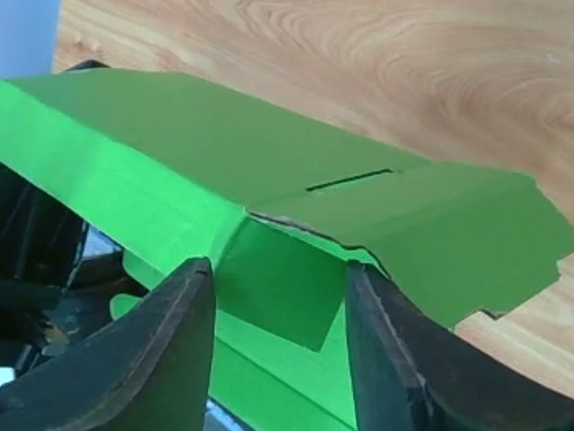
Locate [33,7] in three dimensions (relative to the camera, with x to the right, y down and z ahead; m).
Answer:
(-0.240, -0.197, 0.646)

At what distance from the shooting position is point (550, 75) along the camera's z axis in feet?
1.094

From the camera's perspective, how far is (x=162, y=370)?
0.092 metres

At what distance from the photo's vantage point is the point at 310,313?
0.517 ft

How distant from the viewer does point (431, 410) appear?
7.2 centimetres

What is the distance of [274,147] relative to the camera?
0.198m

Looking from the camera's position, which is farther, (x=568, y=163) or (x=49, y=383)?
(x=568, y=163)

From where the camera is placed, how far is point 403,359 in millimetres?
91

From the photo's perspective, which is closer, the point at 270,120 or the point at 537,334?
the point at 270,120

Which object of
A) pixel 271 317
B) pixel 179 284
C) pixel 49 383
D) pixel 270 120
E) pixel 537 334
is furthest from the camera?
pixel 537 334

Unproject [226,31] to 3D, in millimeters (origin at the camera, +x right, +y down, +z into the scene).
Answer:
(-42, -128, 477)

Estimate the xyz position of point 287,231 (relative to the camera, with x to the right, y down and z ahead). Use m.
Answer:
(0.000, 0.003, 0.147)

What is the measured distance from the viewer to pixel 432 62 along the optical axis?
1.230ft

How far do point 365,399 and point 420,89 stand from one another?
0.927 feet

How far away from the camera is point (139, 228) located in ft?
0.554

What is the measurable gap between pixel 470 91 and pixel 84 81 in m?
0.211

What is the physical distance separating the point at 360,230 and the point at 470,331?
258 millimetres

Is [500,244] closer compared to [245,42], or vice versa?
[500,244]

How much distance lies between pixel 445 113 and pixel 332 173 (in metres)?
0.209

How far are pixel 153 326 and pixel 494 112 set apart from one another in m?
0.291

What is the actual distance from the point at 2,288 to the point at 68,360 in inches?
6.02

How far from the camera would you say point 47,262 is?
25.0 cm

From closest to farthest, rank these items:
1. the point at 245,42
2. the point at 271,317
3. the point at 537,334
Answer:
the point at 271,317, the point at 537,334, the point at 245,42
